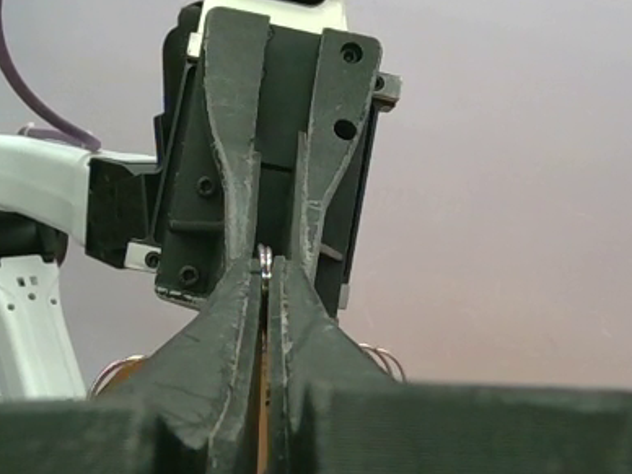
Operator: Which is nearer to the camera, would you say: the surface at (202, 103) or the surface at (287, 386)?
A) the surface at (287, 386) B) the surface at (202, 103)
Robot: A) the surface at (287, 386)
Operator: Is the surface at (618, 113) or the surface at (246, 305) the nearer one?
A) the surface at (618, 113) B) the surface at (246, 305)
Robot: B) the surface at (246, 305)
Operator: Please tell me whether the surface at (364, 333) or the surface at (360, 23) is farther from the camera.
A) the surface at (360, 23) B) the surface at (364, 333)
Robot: B) the surface at (364, 333)
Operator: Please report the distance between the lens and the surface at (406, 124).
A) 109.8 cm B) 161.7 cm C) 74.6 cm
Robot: C) 74.6 cm
